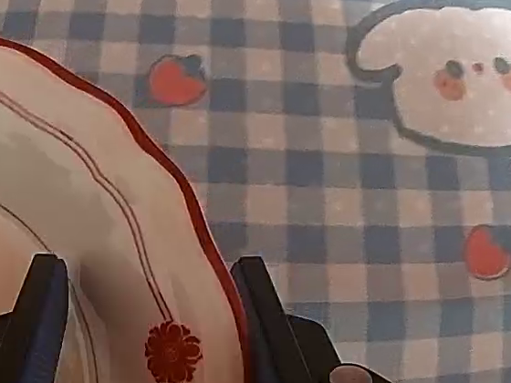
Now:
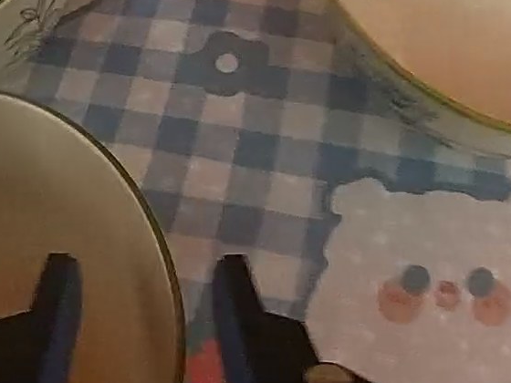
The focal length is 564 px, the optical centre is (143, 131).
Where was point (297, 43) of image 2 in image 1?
out of view
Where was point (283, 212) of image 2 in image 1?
out of view
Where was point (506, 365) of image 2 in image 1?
out of view
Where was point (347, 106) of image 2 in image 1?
out of view
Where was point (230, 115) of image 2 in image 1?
out of view
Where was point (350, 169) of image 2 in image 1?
out of view
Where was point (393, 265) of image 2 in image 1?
out of view
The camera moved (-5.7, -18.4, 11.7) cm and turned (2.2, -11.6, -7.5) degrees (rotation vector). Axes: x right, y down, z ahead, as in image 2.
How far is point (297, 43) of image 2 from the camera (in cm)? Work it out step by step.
Same point in image 1: out of view, so can't triangulate
Depth ≈ 21.4 cm
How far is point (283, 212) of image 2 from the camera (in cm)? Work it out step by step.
Same point in image 1: out of view, so can't triangulate
Depth ≈ 18.5 cm
